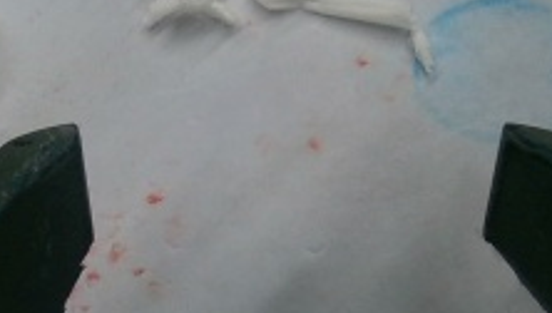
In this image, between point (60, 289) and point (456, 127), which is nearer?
point (60, 289)

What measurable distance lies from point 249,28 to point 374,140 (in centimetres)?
6.0

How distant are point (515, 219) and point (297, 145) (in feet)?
0.21

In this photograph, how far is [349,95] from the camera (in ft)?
0.49

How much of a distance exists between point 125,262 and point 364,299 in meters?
0.06

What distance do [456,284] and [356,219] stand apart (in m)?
0.03

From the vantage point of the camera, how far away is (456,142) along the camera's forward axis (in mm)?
133

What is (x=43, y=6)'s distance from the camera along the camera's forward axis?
210 mm

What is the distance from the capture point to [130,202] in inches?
5.82

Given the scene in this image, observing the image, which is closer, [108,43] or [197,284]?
[197,284]

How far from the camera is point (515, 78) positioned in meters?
0.14

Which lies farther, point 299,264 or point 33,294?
point 299,264

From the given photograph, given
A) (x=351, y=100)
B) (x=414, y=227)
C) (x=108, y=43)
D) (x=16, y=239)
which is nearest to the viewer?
(x=16, y=239)

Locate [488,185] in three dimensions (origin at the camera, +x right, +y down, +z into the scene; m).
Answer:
(0.049, 0.007, 0.125)

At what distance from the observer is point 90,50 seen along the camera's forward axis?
0.19m

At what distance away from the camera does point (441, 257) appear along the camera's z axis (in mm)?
119

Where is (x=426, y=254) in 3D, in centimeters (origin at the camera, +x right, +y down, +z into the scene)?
(3.3, 2.2, 12.0)

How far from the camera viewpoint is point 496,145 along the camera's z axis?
0.13 metres

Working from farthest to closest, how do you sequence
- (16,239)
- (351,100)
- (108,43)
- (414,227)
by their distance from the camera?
(108,43) → (351,100) → (414,227) → (16,239)

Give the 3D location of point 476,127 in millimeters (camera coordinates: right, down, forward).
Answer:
(49, -7, 134)

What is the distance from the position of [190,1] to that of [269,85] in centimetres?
5.1

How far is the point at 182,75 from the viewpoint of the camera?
17.0 centimetres

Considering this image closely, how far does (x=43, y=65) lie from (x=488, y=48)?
145 mm
